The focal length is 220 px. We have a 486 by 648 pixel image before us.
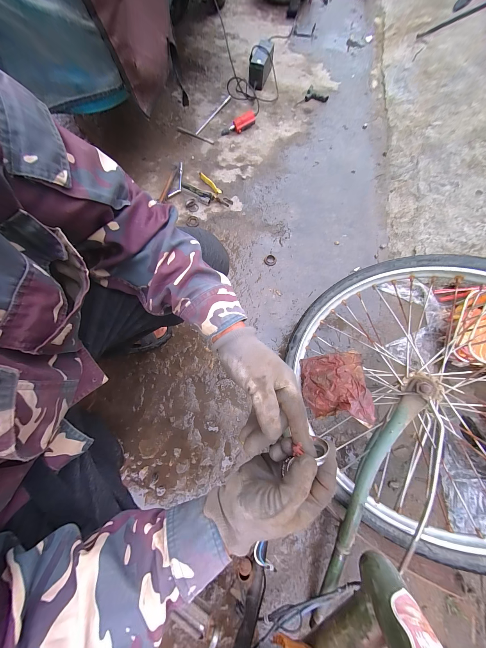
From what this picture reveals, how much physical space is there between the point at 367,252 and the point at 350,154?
0.442 metres

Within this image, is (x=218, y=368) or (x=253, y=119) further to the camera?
(x=253, y=119)

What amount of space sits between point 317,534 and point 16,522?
589 mm

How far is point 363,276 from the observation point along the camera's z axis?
543 mm

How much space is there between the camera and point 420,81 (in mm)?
880

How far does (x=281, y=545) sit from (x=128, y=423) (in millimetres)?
488

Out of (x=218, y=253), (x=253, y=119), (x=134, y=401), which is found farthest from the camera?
(x=253, y=119)

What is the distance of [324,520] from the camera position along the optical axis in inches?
21.48

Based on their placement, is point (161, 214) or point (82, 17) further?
point (82, 17)

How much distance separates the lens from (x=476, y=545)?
0.371 m

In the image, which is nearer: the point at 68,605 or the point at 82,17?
the point at 68,605

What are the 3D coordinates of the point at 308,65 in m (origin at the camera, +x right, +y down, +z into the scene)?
(0.278, -1.097, 0.947)

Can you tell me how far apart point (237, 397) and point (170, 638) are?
1.676ft

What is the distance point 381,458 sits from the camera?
426mm

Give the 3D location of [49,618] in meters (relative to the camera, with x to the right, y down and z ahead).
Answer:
(-0.173, 0.263, 0.199)

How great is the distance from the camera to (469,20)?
0.891 m

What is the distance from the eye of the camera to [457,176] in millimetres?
731

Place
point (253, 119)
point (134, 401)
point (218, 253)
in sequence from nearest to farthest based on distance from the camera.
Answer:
1. point (218, 253)
2. point (134, 401)
3. point (253, 119)

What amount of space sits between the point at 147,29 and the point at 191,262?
2.243 feet

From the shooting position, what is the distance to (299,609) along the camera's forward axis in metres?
0.393

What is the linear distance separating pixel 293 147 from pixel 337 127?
203mm

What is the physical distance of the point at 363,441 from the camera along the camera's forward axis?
1.943 feet

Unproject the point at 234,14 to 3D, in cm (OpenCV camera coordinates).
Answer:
(-3.6, -140.7, 101.4)
